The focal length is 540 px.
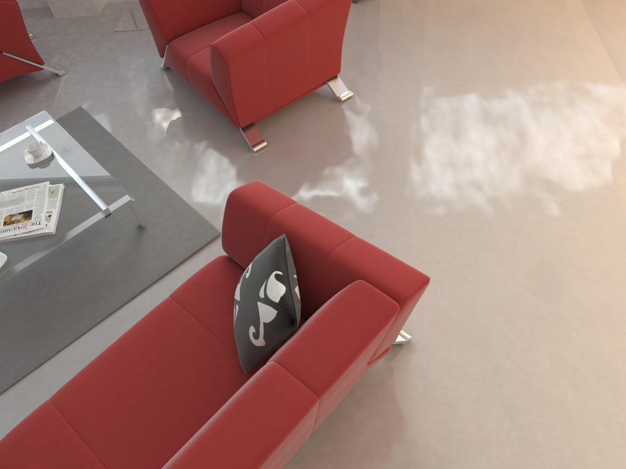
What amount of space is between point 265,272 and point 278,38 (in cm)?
165

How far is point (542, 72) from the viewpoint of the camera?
12.0 ft

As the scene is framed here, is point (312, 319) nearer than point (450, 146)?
Yes

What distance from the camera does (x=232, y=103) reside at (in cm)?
322

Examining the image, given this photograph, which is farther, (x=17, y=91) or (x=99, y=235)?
(x=17, y=91)

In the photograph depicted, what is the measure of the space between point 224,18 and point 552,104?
2257mm

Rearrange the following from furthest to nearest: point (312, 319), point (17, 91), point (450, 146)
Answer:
point (17, 91)
point (450, 146)
point (312, 319)

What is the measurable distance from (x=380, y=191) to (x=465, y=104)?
94 cm

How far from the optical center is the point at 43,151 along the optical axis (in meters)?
3.13

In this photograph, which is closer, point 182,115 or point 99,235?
point 99,235

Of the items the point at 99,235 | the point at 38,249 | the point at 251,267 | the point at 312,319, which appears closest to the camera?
the point at 312,319

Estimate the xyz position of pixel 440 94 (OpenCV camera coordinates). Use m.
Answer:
(0.85, -0.93, 3.60)

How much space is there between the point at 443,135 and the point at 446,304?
3.97 feet

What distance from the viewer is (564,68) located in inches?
144

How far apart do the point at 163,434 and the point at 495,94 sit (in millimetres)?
2865

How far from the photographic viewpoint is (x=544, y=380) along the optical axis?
235cm

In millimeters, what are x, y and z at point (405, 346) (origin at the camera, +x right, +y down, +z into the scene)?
(425, 518, 2504)

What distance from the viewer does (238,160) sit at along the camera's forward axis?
338 centimetres

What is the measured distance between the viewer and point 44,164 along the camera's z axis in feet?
10.1

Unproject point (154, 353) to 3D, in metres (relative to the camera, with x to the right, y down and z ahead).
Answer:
(-0.63, 0.47, 2.16)

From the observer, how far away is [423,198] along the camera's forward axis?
10.0 ft

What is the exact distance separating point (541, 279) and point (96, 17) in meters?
4.15

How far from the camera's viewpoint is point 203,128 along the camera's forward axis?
361 cm
